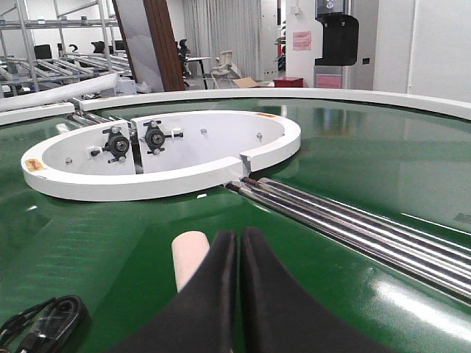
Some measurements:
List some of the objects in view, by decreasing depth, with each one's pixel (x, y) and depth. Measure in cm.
1. white roll: [109, 81], 190.9 cm
2. black valve: [154, 138], 111.5 cm
3. white curved frame: [458, 109], 106.1 cm
4. black valve: [118, 144], 103.8 cm
5. white curved frame: [41, 176], 65.3 cm
6. metal rod: [445, 276], 39.0 cm
7. white roll: [189, 249], 36.6 cm
8. black coiled cable: [58, 318], 34.1 cm

